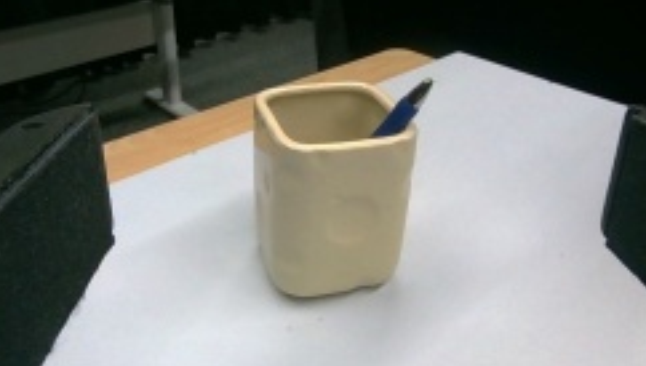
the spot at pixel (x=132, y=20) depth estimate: 1.80m.
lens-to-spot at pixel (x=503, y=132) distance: 0.56m.
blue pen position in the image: (x=401, y=108)
